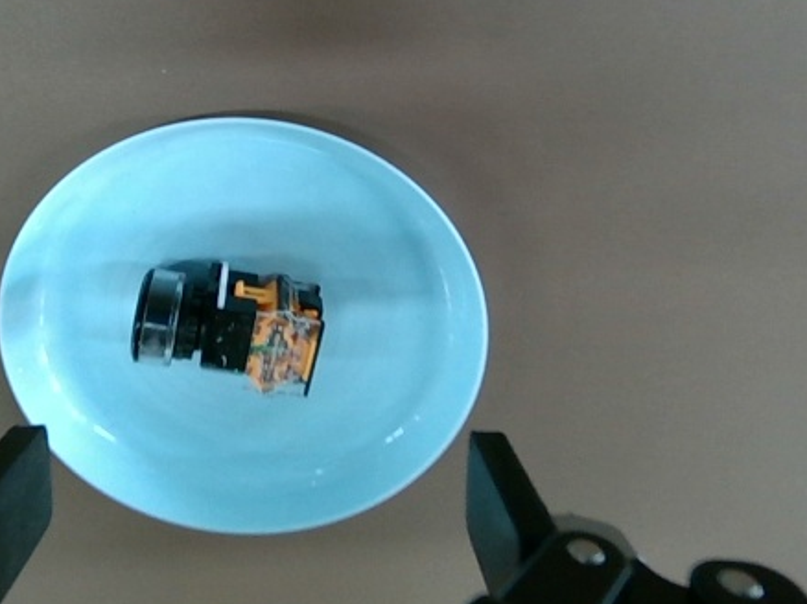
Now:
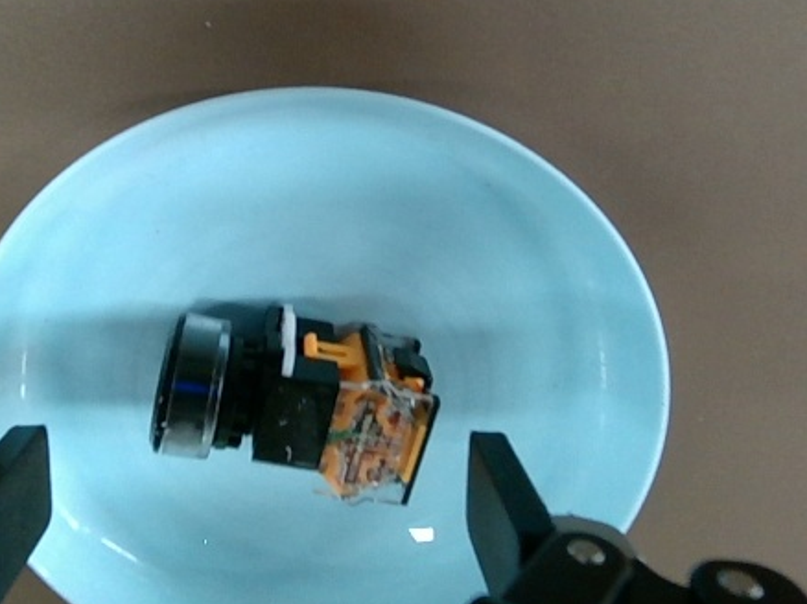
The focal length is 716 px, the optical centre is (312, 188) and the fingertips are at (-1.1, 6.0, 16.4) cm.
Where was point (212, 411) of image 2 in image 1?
[171, 334]
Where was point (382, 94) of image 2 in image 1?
[297, 125]
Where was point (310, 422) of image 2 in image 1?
[238, 339]
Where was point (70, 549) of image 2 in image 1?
[74, 432]
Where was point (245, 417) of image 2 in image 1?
[195, 336]
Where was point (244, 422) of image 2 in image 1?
[193, 340]
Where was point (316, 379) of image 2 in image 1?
[240, 310]
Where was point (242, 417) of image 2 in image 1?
[192, 336]
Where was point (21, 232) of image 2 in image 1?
[40, 215]
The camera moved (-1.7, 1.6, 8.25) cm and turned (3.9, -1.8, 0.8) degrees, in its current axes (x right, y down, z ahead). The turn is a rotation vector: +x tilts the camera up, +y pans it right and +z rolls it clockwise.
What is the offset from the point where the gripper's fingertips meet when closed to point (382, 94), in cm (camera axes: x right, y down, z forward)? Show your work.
Same point in image 1: (297, 125)
Lens distortion: small
Without the rotation = (297, 125) rotated by (-3.9, 1.8, -0.8) degrees = (319, 174)
Shift in y = 174 - 94 = 80 px
Pixels from centre = 174 - 188 = -14 px
Depth = (focal length · move down - pixels from centre · move ahead) / shift = (716 · 1.6 - (-14) · 8.25) / 80 = (1145.6 - (-115.5)) / 80 = 1261.1 / 80 = 15.8 cm
Right of the camera = (x - centre x) · depth / focal length = (382 - 312) · 15.8 / 716 = 1.5 cm
Down from the camera = (y - centre y) · depth / focal length = (94 - 188) · 15.8 / 716 = -2.1 cm
From the fingertips = (right, down, depth) - fingertips = (1.5, -2.1, 15.8) - (-1.1, 6.0, 16.4) = (2.6, -8.1, -0.6) cm
Between the fingers? no
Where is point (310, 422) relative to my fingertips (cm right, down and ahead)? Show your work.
Same point in image 1: (238, 339)
Lens distortion: small
Without the rotation = (238, 339) rotated by (-3.9, 1.8, -0.8) degrees = (262, 391)
Shift in x = 262 - 310 = -48 px
Pixels from centre = 262 - 312 = -50 px
Depth = (focal length · move right - pixels from centre · move ahead) / shift = (716 · (-1.7) - (-50) · 8.25) / (-48) = (-1217.2 - (-412.5)) / (-48) = -804.7 / (-48) = 16.8 cm
Right of the camera = (x - centre x) · depth / focal length = (310 - 312) · 16.8 / 716 = 0.0 cm
Down from the camera = (y - centre y) · depth / focal length = (422 - 188) · 16.8 / 716 = 5.5 cm
From the fingertips = (right, down, depth) - fingertips = (0.0, 5.5, 16.8) - (-1.1, 6.0, 16.4) = (1.1, -0.5, 0.4) cm
Between the fingers? yes
